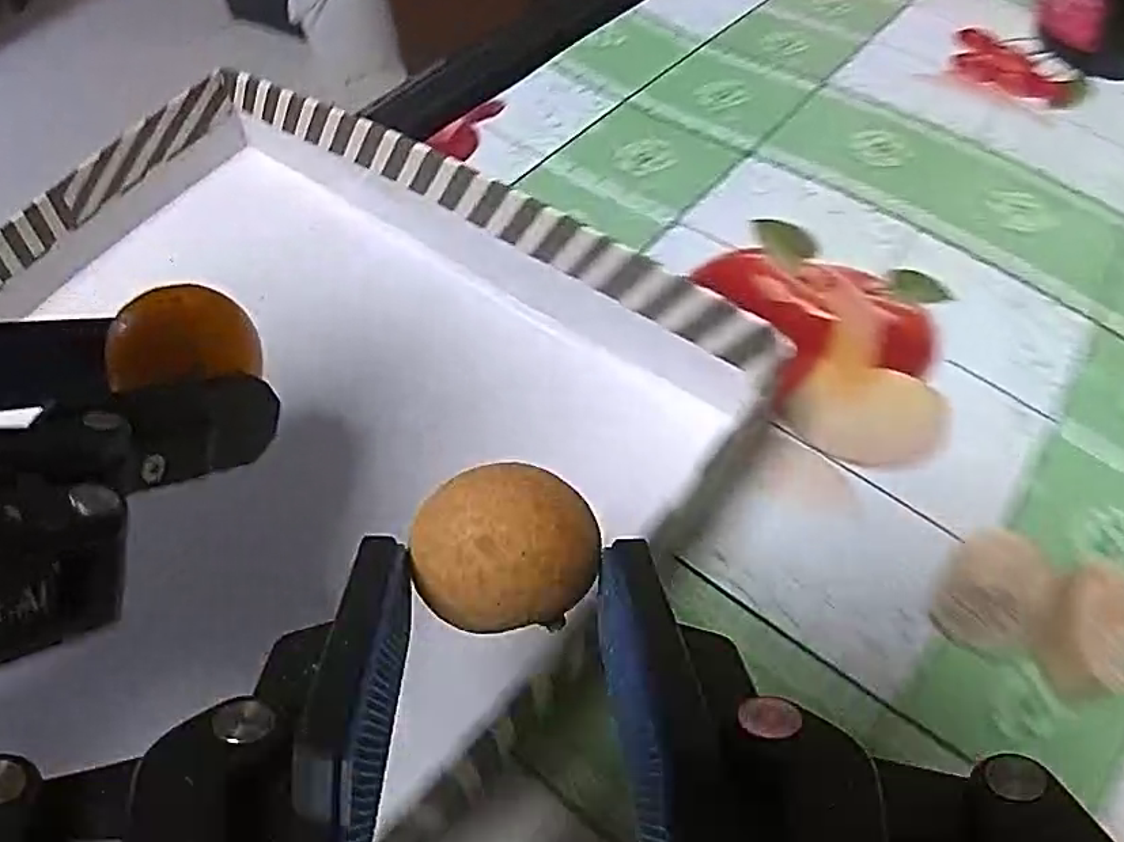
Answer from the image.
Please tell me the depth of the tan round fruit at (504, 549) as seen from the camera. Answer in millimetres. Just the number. 114
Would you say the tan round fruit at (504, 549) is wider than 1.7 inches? no
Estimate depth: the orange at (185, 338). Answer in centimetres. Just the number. 16.3
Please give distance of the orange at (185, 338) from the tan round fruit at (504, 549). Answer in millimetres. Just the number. 87
